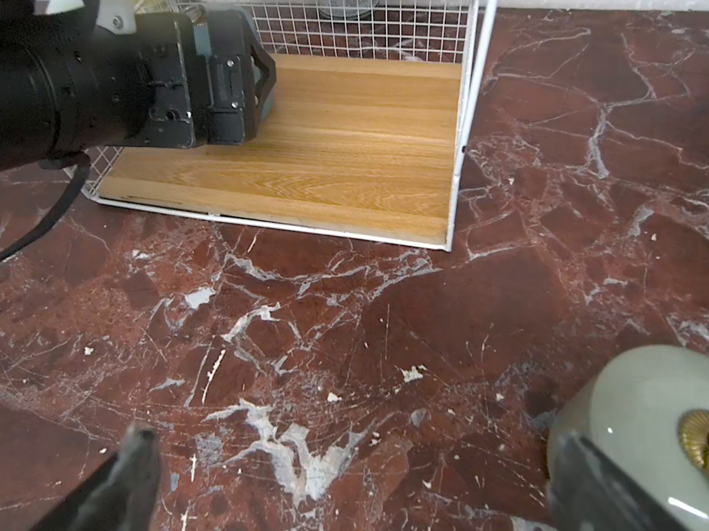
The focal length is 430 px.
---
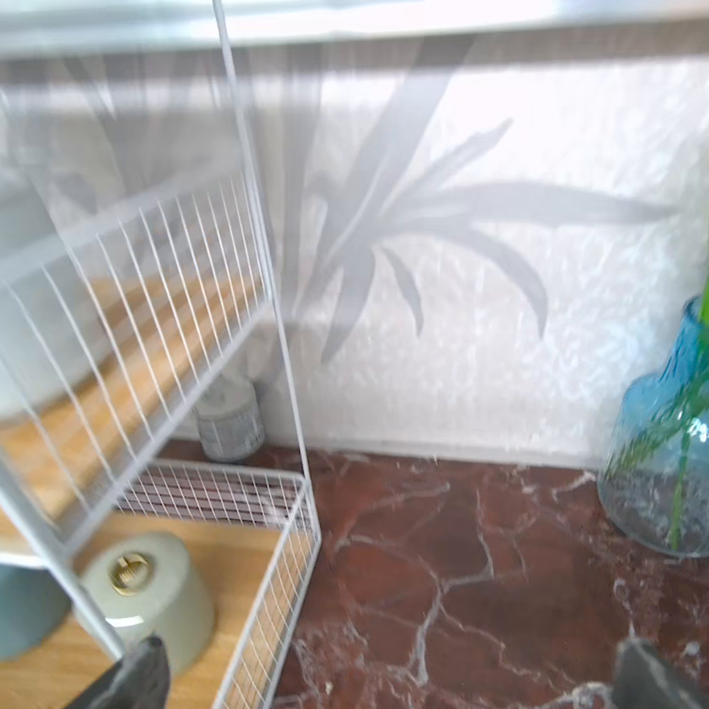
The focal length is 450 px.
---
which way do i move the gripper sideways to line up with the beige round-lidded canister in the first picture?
Right.

